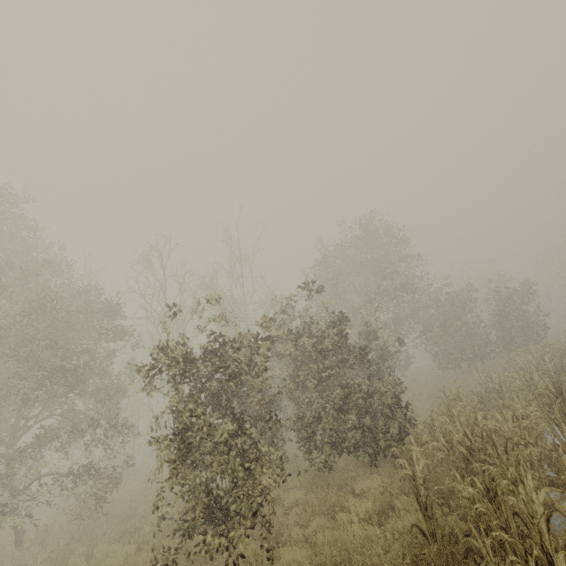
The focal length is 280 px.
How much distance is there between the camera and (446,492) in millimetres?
6348

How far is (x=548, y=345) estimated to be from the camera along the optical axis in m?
14.9

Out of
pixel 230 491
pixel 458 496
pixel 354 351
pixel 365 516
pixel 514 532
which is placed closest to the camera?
pixel 514 532

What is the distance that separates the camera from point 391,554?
15.8 feet

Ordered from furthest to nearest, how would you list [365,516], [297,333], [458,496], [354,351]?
1. [354,351]
2. [297,333]
3. [365,516]
4. [458,496]

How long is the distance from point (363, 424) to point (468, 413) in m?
3.18

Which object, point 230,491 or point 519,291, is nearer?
point 230,491

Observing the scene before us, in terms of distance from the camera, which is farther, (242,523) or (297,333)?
(297,333)

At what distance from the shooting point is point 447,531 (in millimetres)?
5109

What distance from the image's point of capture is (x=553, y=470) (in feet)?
20.3

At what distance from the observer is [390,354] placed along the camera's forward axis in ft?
43.8

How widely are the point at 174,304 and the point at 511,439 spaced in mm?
7220

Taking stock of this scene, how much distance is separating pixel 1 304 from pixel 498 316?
2663 centimetres

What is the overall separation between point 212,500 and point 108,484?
26.8 feet

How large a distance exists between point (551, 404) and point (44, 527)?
19311 millimetres

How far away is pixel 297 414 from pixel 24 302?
11672 mm

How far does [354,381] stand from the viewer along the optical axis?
9.76 meters

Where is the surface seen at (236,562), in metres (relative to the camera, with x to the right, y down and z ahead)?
(-0.76, 4.57, 4.62)

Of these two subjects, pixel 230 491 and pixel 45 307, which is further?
pixel 45 307

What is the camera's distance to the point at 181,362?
18.4 feet

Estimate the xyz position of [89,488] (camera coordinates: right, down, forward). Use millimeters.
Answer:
(-7266, 7731, 10641)

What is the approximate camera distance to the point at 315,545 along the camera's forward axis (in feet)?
20.0
